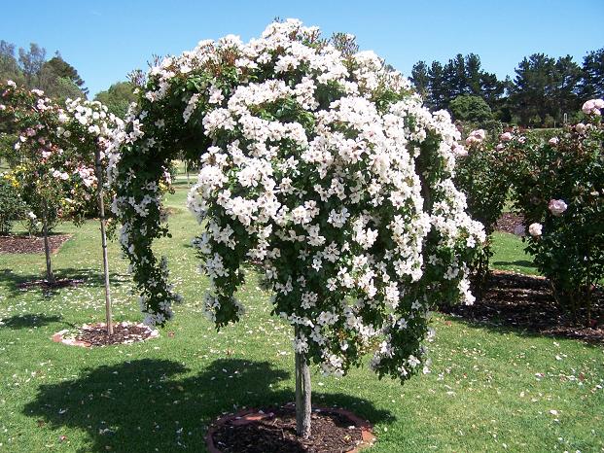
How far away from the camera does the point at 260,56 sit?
4453 millimetres

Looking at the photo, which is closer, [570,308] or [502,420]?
[502,420]

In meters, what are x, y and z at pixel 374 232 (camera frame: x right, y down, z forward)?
(0.52, 0.04, 3.81)

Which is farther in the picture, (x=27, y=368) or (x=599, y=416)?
(x=27, y=368)

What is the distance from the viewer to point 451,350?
24.3 ft

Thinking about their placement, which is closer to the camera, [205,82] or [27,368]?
[205,82]

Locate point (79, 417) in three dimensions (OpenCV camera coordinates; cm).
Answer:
(-216, 186, 523)

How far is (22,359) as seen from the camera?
6.75m

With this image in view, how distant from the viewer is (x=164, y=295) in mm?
5328

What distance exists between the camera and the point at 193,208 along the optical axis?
350 centimetres

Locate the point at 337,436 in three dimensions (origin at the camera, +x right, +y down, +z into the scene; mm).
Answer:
(320, 1923, 4918)

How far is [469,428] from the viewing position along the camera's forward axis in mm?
5105

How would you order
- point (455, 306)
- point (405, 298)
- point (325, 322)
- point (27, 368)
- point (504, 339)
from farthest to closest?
point (455, 306), point (504, 339), point (27, 368), point (405, 298), point (325, 322)

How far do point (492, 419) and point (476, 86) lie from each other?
75323mm

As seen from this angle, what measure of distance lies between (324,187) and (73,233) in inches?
688

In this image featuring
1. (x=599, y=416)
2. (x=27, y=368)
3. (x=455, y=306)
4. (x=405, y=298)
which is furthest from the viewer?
(x=455, y=306)

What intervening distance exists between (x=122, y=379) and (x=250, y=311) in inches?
124

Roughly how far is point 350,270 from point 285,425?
211 centimetres

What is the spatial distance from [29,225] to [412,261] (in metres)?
14.0

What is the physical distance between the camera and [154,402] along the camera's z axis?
559 cm

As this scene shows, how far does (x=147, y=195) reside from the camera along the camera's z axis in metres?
4.82

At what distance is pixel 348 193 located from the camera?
3.73m

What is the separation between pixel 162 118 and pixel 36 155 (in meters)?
7.28
